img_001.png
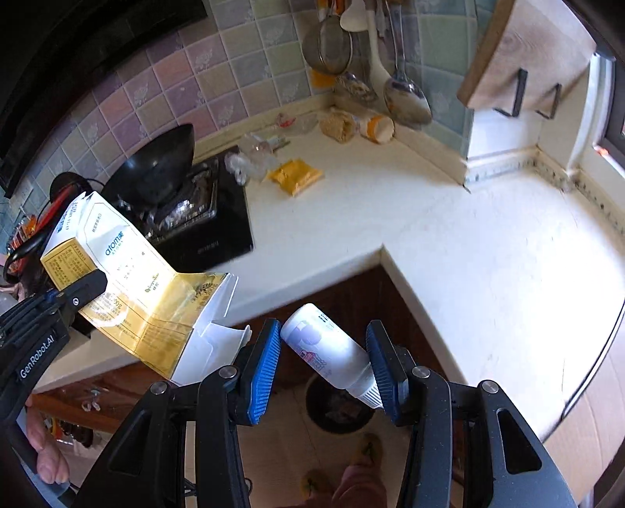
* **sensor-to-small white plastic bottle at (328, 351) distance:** 0.11 m
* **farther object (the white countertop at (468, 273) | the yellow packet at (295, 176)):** the yellow packet
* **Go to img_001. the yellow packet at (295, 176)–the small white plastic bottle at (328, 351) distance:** 0.33 m
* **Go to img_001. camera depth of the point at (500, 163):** 0.32 m
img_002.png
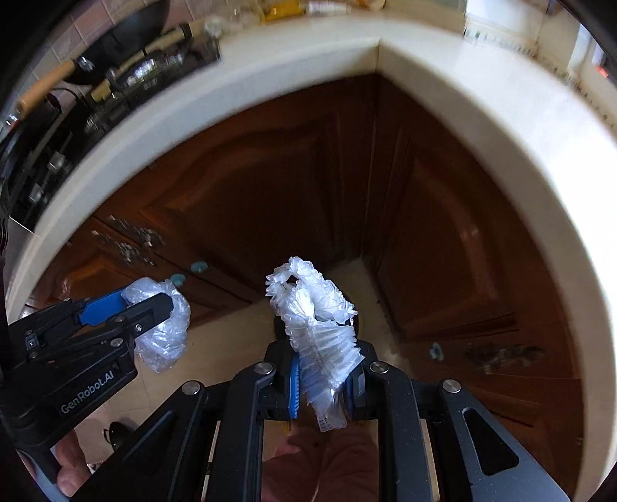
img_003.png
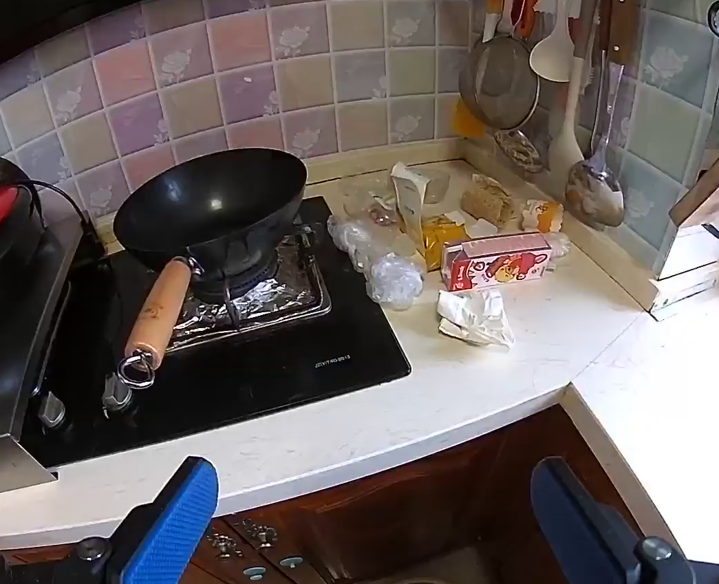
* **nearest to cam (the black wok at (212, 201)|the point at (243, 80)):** the black wok at (212, 201)
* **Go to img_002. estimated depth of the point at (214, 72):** 0.18 m
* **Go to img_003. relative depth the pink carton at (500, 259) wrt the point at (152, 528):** 0.42 m
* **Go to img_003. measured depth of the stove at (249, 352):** 0.45 m
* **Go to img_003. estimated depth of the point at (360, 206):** 0.69 m
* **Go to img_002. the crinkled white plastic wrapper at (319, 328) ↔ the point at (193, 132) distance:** 0.24 m
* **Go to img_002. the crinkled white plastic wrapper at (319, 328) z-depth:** 0.09 m
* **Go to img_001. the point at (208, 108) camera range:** 0.53 m
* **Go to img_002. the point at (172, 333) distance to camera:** 0.15 m
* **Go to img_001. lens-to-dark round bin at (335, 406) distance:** 0.76 m
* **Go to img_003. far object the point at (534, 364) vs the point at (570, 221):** the point at (570, 221)
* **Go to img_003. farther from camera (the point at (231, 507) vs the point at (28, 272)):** the point at (28, 272)
